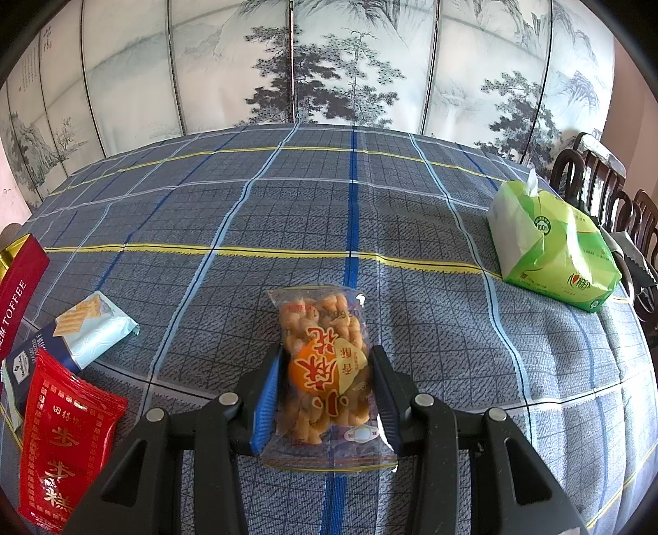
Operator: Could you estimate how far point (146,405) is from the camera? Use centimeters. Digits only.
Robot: 10.1
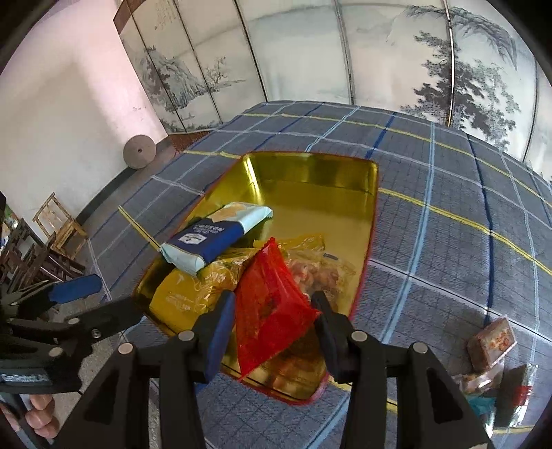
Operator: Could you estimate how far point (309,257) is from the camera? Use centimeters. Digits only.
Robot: 16.1
